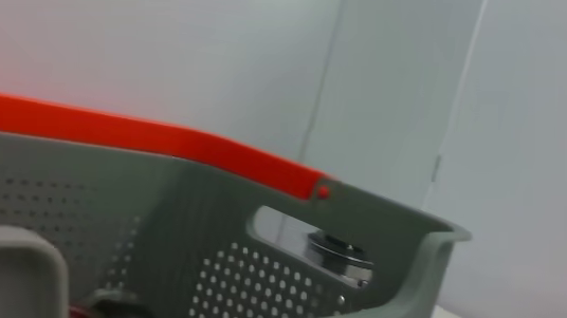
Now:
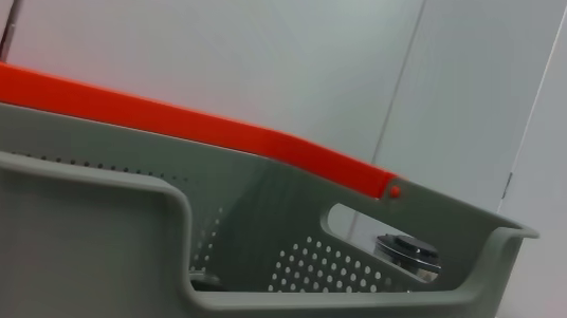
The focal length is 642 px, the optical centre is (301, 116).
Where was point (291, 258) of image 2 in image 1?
[216, 266]
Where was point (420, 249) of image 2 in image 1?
[352, 246]
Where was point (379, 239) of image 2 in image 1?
[309, 236]
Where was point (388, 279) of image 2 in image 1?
[319, 286]
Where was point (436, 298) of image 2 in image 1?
out of view
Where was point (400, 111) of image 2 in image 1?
[328, 102]
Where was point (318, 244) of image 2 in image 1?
[245, 250]
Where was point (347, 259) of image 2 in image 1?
[275, 265]
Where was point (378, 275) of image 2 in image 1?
[308, 281]
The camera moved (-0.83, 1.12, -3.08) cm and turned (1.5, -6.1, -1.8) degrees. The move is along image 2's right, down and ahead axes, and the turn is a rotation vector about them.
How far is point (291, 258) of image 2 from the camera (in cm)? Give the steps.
In image 1: (216, 266)
Lens distortion: small
With the camera's turn undone = (216, 266) rotated by (-1.5, 6.1, 1.8) degrees = (280, 281)
Disparity in y = 281 − 258 = 23 px
Pixels from centre = 281 − 116 = 165 px
Depth = (focal length × move down − pixels from centre × move ahead) / disparity = (642 × 1.12 − 165 × (-3.08)) / 23 = (719.04 − (-508.2)) / 23 = 1227.24 / 23 = 53.4 cm
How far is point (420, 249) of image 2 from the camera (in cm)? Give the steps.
In image 1: (352, 246)
Lens distortion: small
With the camera's turn undone = (352, 246) rotated by (-1.5, 6.1, 1.8) degrees = (418, 268)
Disparity in y = 268 − 249 = 19 px
Pixels from centre = 268 − 116 = 152 px
Depth = (focal length × move down − pixels from centre × move ahead) / disparity = (642 × 1.12 − 152 × (-3.08)) / 19 = (719.04 − (-468.16)) / 19 = 1187.2 / 19 = 62.5 cm
